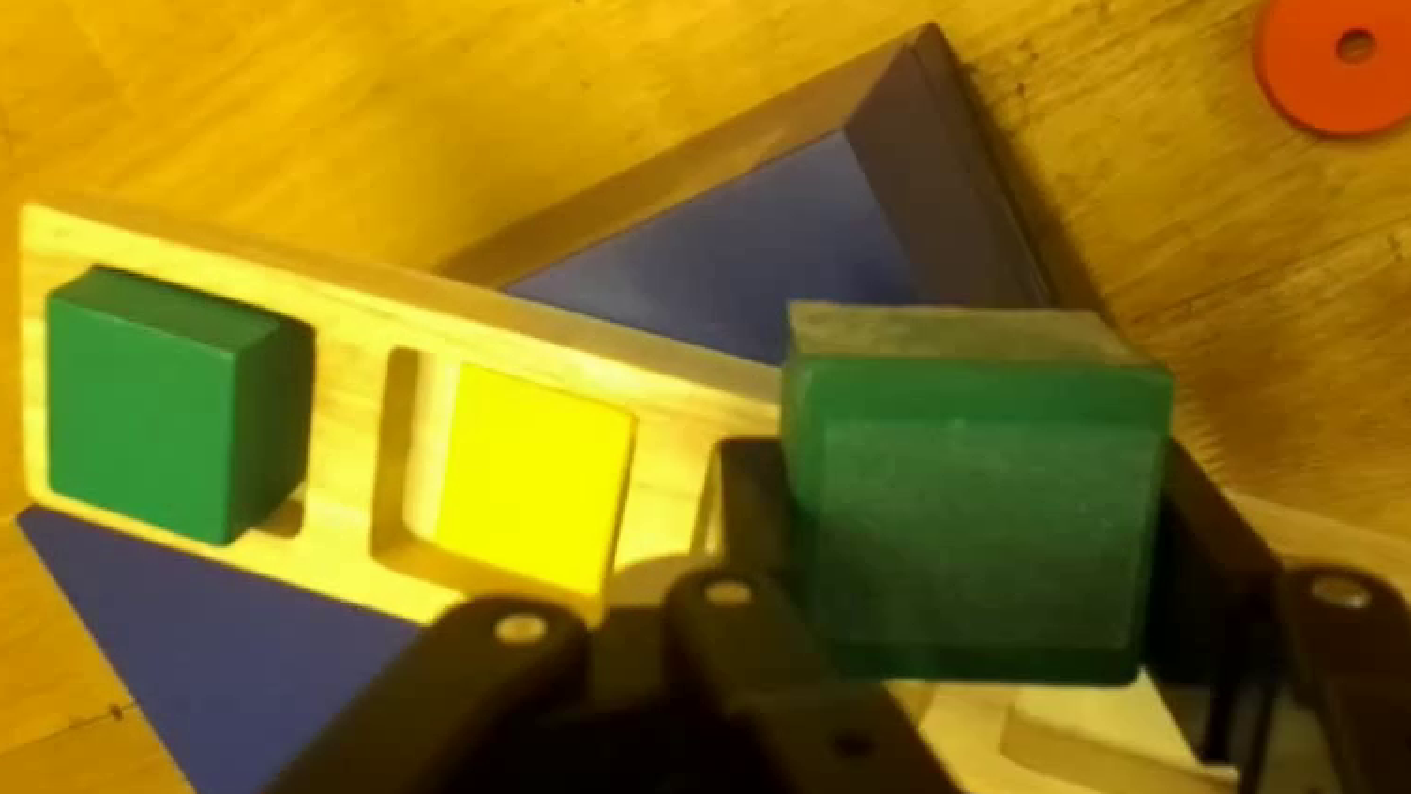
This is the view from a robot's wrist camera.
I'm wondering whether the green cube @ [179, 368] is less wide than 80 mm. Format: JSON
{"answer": true}
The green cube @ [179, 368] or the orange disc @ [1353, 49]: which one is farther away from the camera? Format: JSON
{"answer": "orange disc"}
